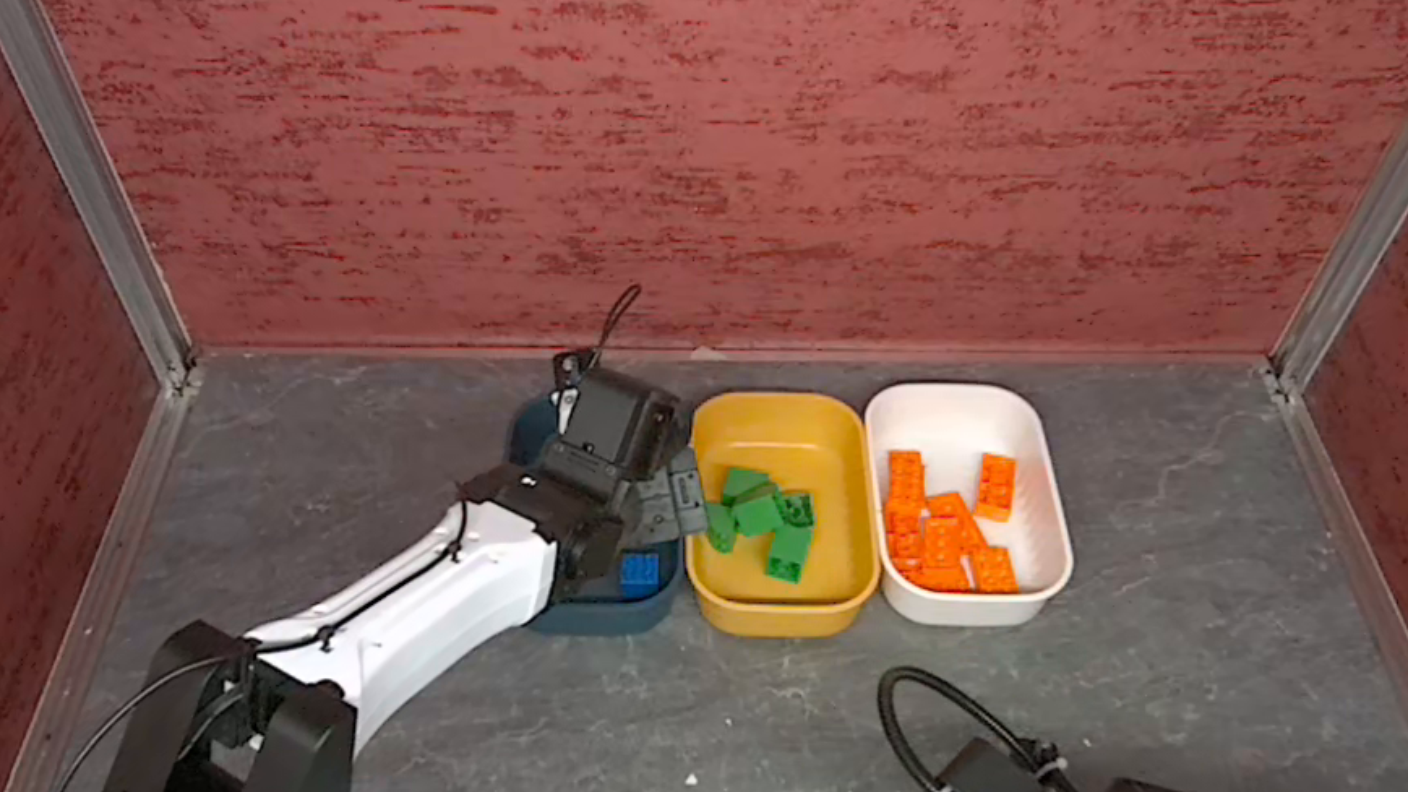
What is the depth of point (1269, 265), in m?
1.180
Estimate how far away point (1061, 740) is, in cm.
97.1
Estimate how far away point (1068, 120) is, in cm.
104.1
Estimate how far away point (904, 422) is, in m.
1.123
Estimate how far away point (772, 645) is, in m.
1.025
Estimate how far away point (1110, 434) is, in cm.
118.1
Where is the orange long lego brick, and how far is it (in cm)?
(990, 570), 104.6 cm
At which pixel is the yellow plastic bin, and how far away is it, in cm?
(813, 445), 113.9 cm
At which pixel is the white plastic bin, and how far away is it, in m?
(956, 427), 1.125 m
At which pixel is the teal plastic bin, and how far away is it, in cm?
(604, 589), 102.0 cm
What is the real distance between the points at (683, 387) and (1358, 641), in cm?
66.5
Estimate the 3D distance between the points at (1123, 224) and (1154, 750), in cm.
49.8
